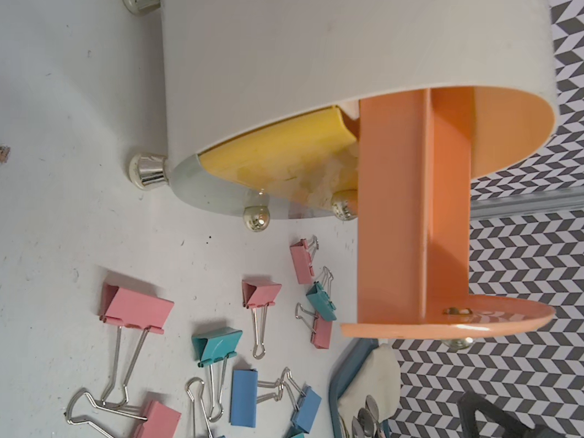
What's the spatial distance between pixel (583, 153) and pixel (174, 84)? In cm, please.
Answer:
That's roughly 82.2 centimetres.
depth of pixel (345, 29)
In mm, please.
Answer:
That's 171 millimetres.
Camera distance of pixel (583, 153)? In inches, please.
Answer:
Maybe 31.3 inches.
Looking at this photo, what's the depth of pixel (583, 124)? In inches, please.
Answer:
Looks like 29.0 inches.
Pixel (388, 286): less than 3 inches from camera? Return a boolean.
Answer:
False
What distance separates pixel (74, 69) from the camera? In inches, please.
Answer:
The depth is 9.7 inches.
